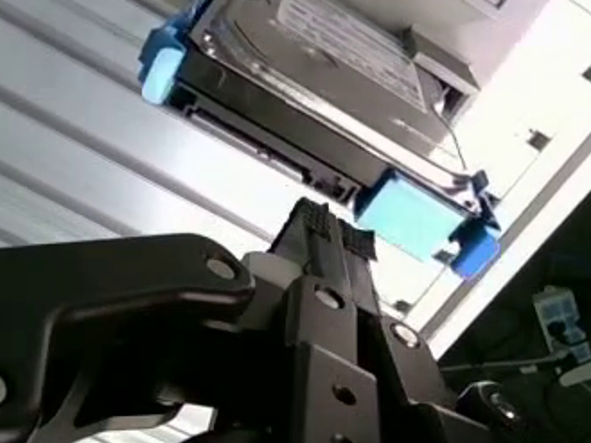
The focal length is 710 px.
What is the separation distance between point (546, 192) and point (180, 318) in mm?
316

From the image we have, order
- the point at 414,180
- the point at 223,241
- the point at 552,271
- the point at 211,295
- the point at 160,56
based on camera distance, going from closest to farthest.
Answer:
the point at 211,295 < the point at 160,56 < the point at 414,180 < the point at 223,241 < the point at 552,271

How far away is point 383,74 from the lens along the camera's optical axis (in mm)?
258

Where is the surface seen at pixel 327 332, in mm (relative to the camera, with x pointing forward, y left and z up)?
(112, -5, -18)

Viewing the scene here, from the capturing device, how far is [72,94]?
36.3 centimetres

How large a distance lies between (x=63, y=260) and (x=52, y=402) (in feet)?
0.06

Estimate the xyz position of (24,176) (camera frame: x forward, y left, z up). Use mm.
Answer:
(384, 146, 24)

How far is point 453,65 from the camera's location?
0.32 metres

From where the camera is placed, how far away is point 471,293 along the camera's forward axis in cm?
40.7

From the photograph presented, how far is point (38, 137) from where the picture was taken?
14.71 inches

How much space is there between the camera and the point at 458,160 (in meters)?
0.23

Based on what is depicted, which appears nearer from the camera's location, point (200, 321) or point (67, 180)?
point (200, 321)

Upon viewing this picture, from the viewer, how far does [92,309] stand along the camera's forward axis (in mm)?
89

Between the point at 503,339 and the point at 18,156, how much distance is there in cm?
116.7

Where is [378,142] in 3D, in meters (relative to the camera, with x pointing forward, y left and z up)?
(0.211, -0.024, 0.023)

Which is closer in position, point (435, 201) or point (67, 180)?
point (435, 201)

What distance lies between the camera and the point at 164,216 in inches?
15.45

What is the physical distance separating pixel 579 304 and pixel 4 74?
1183 mm

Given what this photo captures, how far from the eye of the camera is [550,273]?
1293mm

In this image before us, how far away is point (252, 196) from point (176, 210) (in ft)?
0.14

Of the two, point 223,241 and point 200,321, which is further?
point 223,241

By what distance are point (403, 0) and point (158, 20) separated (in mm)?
114

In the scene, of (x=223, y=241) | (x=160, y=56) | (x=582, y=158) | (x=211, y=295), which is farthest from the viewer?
(x=223, y=241)
